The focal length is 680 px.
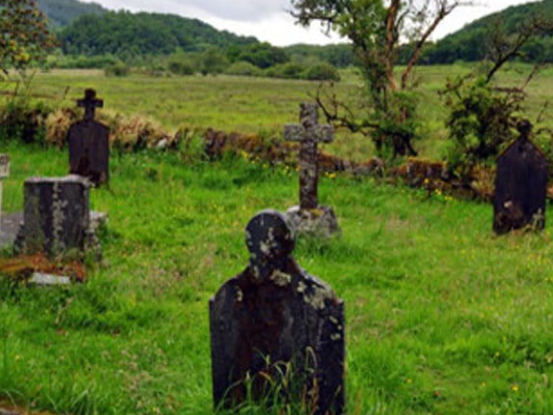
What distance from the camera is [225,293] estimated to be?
4489 millimetres

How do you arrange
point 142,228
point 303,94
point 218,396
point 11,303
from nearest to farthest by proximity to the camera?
point 218,396, point 11,303, point 142,228, point 303,94

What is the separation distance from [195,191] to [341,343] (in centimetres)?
853

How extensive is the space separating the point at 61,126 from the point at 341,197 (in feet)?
23.3

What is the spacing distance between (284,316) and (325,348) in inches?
13.1

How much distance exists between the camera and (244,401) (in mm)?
4517

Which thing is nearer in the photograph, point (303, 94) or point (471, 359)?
point (471, 359)

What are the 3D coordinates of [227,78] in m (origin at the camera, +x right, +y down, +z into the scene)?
(-5.03, -13.33, 69.97)

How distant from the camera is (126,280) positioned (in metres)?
7.47

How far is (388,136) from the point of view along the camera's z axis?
15.8 meters

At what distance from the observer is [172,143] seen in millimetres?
15174

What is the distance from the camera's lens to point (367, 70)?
56.0 ft

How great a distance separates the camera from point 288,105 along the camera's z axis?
3601 centimetres

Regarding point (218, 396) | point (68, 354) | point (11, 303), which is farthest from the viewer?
point (11, 303)

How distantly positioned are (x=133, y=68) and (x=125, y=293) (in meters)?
72.4

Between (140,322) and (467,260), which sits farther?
(467,260)

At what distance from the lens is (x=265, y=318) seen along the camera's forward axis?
175 inches

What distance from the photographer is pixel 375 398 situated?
4895 millimetres

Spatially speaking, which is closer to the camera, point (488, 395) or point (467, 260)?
point (488, 395)

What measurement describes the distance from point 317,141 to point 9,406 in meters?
6.67

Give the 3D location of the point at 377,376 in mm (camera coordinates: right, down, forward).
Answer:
(787, 1317, 5298)

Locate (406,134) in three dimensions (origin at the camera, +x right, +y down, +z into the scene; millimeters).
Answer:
(3015, -1685, 15610)

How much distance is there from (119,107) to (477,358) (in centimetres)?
2844
